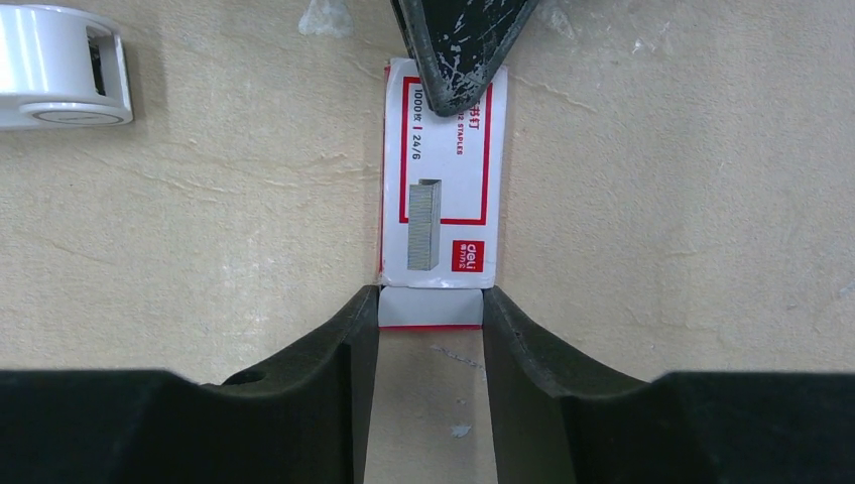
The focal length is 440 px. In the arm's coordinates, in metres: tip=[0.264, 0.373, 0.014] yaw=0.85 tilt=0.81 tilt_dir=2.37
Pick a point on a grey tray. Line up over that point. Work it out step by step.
Grey tray: pixel (430, 310)
Going straight down, the gripper lands at: (431, 293)
Gap right in the image: about -0.001 m
Gap up in the image: about -0.005 m
Image right, in the arm's axes = (cos(yaw), sin(yaw)) = (cos(0.85), sin(0.85)) = (0.660, 0.751)
Image up, in the arm's axes = (-sin(yaw), cos(yaw)) = (-0.751, 0.660)
Move = gap right * image right + gap up * image up = -0.001 * (0.660, 0.751) + (-0.005) * (-0.751, 0.660) = (0.003, -0.004) m
Goal = tip + move = (0.264, 0.373) + (0.003, -0.004) = (0.267, 0.369) m
Distance to move = sqrt(0.003^2 + (-0.004)^2) = 0.005 m
Lined up before the move (within 0.02 m)? 0.005 < 0.02, so yes
